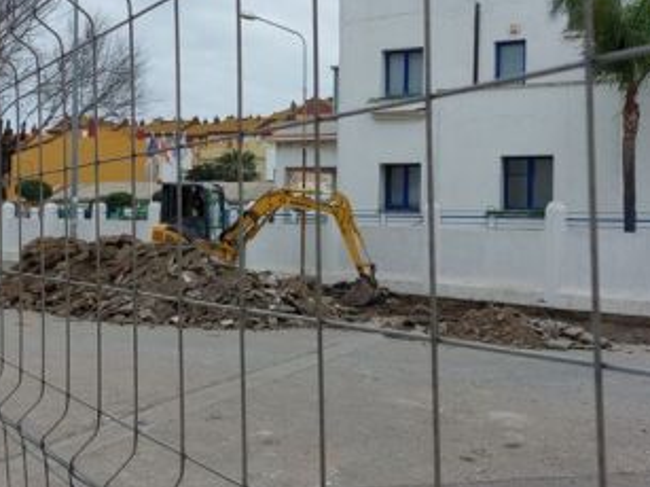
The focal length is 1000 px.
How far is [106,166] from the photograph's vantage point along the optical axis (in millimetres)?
2677

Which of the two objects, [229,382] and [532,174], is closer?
[229,382]

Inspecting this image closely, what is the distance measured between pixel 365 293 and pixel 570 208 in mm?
3421

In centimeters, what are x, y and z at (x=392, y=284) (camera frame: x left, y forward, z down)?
(-112, 1650, 68)

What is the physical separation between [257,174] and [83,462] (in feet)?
15.6

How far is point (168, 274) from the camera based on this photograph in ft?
12.3

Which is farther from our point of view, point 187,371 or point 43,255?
point 187,371

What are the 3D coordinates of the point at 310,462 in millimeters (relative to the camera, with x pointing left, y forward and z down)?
(98, 6912, 1496)

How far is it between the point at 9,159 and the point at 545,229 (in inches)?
518

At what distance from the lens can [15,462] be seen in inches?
275

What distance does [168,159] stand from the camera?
2.53 m

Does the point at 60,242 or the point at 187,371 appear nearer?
the point at 60,242

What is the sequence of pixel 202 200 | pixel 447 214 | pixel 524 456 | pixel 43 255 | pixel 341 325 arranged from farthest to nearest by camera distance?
pixel 447 214 > pixel 524 456 > pixel 202 200 > pixel 43 255 > pixel 341 325

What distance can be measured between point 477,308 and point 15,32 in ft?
41.7

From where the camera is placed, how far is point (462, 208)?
1734 cm

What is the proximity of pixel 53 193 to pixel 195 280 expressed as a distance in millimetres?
1032

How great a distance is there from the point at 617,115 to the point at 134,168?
11.2 metres

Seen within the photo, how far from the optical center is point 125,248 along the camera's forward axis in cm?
443

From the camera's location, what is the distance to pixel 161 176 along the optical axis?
2.79 meters

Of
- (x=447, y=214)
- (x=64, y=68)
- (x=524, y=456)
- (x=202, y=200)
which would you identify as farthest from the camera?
(x=447, y=214)

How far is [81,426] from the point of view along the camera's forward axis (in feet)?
25.7

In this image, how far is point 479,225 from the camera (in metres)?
16.8

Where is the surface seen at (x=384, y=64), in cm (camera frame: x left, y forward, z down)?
(-49, 816, -147)
